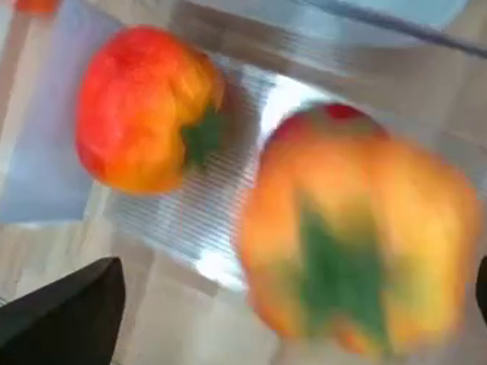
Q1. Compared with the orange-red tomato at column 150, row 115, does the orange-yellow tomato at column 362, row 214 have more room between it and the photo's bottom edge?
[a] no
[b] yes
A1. a

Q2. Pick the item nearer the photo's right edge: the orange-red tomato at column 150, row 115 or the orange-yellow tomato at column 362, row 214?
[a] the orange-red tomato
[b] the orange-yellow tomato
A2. b

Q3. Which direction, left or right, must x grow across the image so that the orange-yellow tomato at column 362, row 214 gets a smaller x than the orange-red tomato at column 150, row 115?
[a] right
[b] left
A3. b

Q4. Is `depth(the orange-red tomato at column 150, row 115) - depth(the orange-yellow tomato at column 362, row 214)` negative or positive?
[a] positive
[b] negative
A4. a

